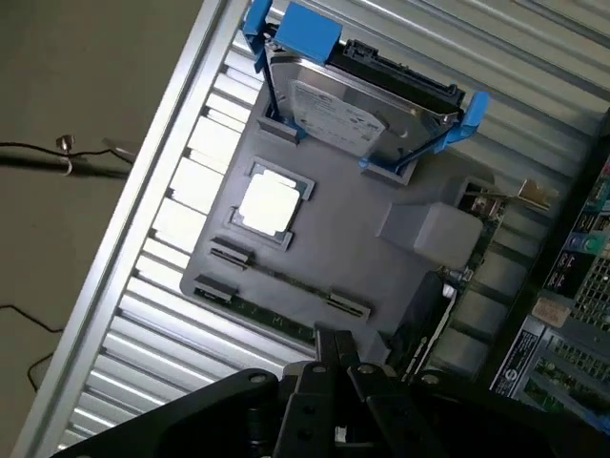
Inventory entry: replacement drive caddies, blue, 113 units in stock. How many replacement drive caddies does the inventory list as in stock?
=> The inventory lists 113 units in stock.
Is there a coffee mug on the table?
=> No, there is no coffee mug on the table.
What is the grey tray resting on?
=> A ribbed metal table
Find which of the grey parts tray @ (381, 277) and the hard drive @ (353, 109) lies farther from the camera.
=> The grey parts tray is further away.
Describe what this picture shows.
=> A robot's view looks down at a grey tray of computer parts, including a hard drive and a square processor, on a ribbed metal table with an open computer case at the right.
